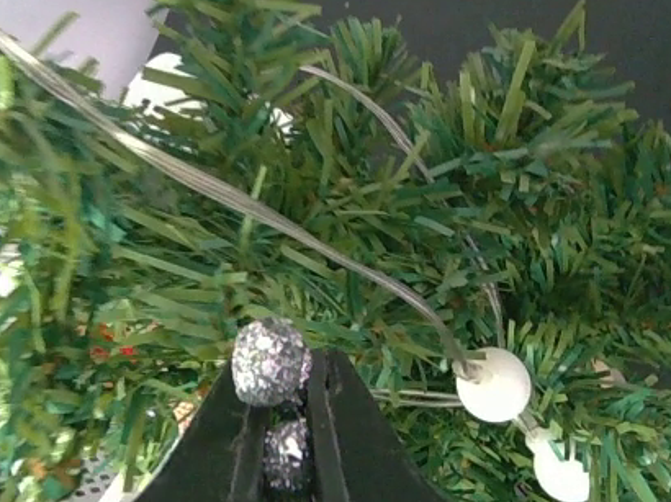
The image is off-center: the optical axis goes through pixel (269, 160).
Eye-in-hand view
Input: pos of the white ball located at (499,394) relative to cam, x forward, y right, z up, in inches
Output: 5.2, 1.9, -1.9
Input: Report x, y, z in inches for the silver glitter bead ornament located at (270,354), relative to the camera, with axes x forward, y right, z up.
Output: 2.8, 0.0, -0.9
